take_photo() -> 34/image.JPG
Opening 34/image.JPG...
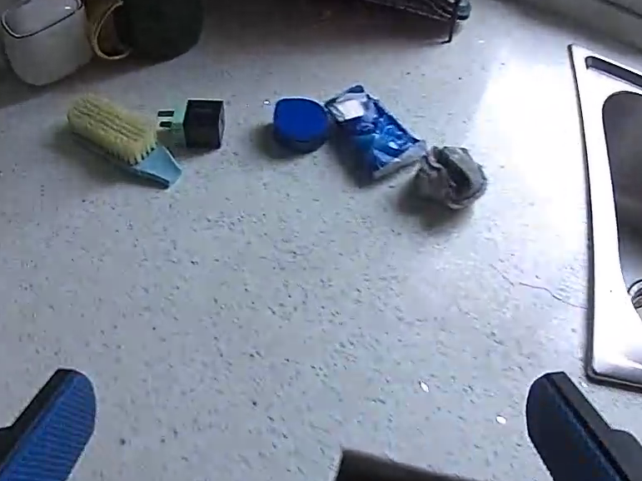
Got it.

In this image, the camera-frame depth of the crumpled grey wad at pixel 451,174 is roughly 333 mm.
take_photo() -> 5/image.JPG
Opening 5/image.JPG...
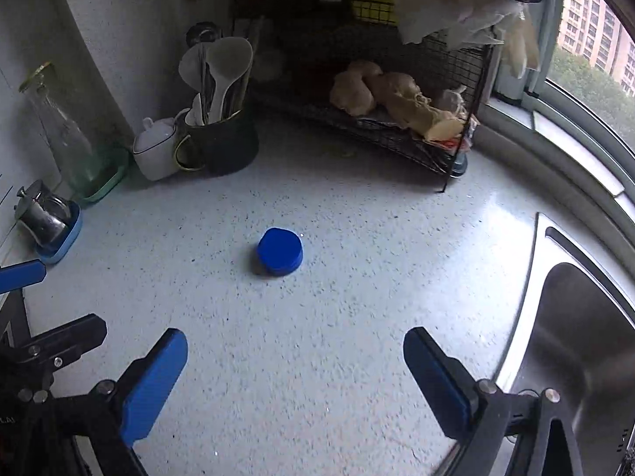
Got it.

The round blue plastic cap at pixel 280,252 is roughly 46 mm across.
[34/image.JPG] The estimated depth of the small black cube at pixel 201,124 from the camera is 350 mm.
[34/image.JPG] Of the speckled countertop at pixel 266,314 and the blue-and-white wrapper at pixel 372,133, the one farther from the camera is the blue-and-white wrapper.
